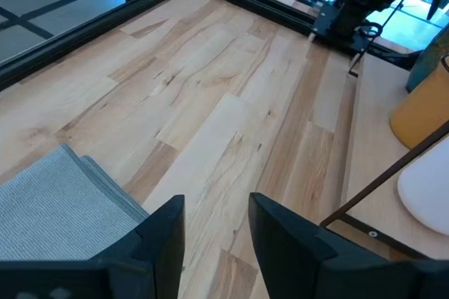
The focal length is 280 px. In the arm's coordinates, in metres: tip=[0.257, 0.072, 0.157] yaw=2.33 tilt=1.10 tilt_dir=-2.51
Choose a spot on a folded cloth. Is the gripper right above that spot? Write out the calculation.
Folded cloth: at (16, 214)
Where the gripper would land: below the image
Error right in the image ≈ -0.126 m
Error up in the image ≈ 0.062 m
Image right, in the arm's axes = (cos(yaw), sin(yaw)) = (cos(2.33), sin(2.33)) = (-0.688, 0.725)
Image up, in the arm's axes = (-sin(yaw), cos(yaw)) = (-0.725, -0.688)
Move = error right × image right + error up × image up = -0.126 × (-0.688, 0.725) + 0.062 × (-0.725, -0.688) = (0.042, -0.134) m
Target = tip + move = (0.257, 0.072) + (0.042, -0.134) = (0.299, -0.062) m
Length of the move = √(0.042² + (-0.134)²) = 0.140 m
Lined up (within 0.02 m)? 0.140 ≥ 0.02, so no
